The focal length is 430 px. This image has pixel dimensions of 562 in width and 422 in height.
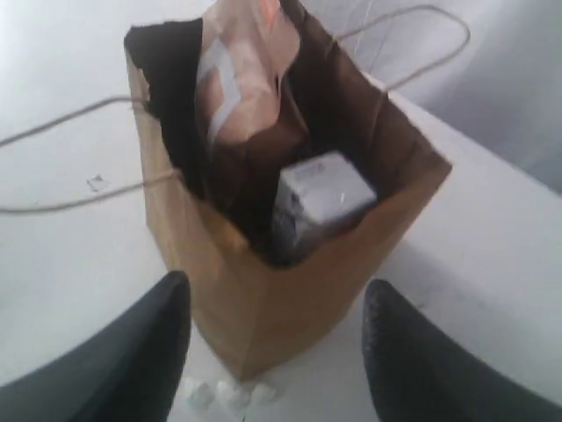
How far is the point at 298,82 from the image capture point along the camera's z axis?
383mm

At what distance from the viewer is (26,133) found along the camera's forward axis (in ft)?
1.90

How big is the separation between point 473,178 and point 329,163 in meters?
0.42

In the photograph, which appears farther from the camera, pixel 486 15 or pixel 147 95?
pixel 486 15

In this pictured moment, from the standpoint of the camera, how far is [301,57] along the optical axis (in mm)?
375

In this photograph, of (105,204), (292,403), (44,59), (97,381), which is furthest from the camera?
(44,59)

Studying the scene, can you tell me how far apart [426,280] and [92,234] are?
38.5 centimetres

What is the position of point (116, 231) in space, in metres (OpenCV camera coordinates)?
(-0.189, 0.047, 0.503)

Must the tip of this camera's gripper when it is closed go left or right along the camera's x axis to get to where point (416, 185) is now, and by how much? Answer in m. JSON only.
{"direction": "right", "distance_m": 0.079}

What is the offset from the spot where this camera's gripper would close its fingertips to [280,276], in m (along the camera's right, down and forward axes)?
(0.001, 0.013, 0.107)

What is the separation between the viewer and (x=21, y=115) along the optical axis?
60.1 cm

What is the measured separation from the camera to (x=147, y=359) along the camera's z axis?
83 mm

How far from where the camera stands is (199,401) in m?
0.40

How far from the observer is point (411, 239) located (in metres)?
0.53

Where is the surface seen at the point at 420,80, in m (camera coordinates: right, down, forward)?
(0.233, -0.184, 0.724)

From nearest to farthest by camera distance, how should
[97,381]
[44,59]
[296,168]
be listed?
[97,381], [296,168], [44,59]

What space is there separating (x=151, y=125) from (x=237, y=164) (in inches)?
2.31

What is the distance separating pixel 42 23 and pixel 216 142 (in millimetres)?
620

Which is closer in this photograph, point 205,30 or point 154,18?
point 205,30

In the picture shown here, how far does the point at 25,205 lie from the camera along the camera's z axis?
20.27 inches

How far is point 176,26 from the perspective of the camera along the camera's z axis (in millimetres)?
314

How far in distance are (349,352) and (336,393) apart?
4.1 centimetres

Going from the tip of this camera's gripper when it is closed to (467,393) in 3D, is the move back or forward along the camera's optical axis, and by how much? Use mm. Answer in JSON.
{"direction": "back", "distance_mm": 51}

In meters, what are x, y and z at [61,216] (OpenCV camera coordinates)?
(-0.255, 0.030, 0.509)

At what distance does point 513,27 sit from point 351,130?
1.281ft

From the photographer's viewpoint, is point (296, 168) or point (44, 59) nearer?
point (296, 168)

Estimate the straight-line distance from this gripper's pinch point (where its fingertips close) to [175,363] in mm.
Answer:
31
